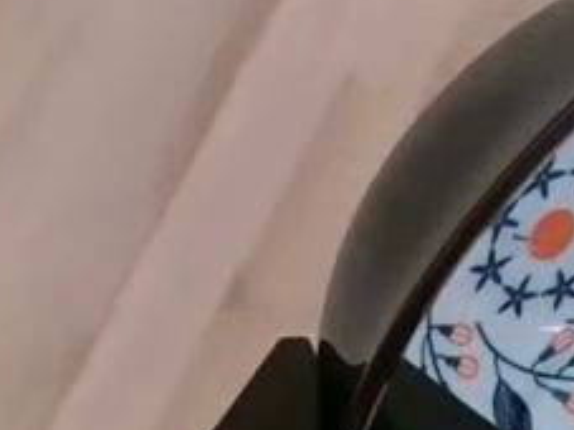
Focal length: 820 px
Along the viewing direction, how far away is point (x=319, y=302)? Around 38.4 centimeters.
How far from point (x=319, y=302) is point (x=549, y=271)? Straight line: 24.5 centimeters.
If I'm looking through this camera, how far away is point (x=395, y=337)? 8.4 centimeters, roughly.
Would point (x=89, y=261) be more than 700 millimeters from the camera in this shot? No
